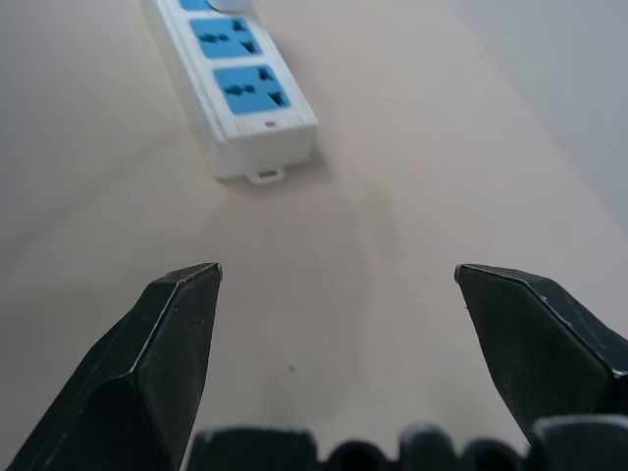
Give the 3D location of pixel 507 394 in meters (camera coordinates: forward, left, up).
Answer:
(0.081, -0.042, -0.034)

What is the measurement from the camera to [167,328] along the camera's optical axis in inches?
2.65

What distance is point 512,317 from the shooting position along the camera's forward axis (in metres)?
0.08

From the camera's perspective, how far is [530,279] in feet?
0.26

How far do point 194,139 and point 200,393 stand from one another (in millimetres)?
166

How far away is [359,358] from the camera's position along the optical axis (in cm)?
17.5

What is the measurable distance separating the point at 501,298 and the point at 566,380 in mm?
21

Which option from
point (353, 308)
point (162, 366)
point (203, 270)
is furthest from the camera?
point (353, 308)

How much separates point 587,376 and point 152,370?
2.73 inches

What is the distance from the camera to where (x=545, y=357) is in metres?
0.07

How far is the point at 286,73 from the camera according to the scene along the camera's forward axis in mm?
215

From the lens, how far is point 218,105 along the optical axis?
0.19m

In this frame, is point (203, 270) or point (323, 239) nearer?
point (203, 270)

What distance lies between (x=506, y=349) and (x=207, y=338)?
0.07m

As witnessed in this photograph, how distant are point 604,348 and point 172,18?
0.24 meters

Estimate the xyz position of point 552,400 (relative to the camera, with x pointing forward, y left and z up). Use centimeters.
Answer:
(6.8, -4.3, -2.9)

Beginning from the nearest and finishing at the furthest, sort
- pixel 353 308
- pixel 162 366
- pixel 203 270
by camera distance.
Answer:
pixel 162 366 → pixel 203 270 → pixel 353 308

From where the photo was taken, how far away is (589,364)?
0.06 meters

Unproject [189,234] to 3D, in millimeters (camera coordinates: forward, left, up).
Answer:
(189, 58, 0)

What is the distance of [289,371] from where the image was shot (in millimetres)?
159

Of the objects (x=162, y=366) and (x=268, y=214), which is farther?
(x=268, y=214)

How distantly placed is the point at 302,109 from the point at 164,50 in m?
0.10

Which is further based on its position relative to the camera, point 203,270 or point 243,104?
point 243,104
